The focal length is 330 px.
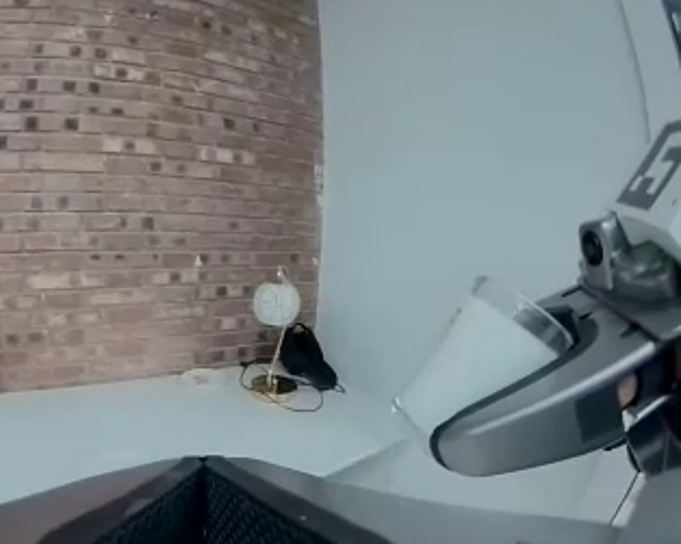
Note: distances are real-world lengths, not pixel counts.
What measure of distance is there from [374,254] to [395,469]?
0.70 m

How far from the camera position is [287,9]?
45.83 inches

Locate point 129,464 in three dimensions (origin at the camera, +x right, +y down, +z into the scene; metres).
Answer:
(-0.395, 0.399, 0.491)

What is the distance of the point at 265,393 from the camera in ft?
3.03

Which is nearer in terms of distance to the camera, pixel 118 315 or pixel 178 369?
pixel 118 315

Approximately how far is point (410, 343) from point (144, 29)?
1.29 meters

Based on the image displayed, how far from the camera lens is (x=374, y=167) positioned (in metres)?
1.17

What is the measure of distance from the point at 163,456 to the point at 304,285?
867 millimetres

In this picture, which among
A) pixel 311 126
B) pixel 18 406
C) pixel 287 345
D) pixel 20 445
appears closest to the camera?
pixel 20 445

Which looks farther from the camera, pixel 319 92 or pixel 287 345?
pixel 319 92

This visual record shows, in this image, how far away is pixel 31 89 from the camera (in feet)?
1.86

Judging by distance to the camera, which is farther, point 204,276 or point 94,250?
point 204,276

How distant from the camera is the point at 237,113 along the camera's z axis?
1.04 metres

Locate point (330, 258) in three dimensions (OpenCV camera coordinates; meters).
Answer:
(-0.036, -0.051, 1.313)

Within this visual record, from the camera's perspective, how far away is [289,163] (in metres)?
1.21

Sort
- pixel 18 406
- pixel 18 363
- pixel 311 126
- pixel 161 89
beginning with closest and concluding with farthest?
pixel 18 406 → pixel 18 363 → pixel 161 89 → pixel 311 126

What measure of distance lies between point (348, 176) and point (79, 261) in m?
0.97

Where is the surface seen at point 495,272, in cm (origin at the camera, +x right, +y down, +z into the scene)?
(40.5, -0.4, 89.8)

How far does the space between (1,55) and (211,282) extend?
3.192ft

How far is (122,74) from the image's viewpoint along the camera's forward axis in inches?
29.67

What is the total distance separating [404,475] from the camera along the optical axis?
3.185 feet

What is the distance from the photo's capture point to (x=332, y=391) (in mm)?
1057

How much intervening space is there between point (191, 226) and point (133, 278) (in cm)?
25.4
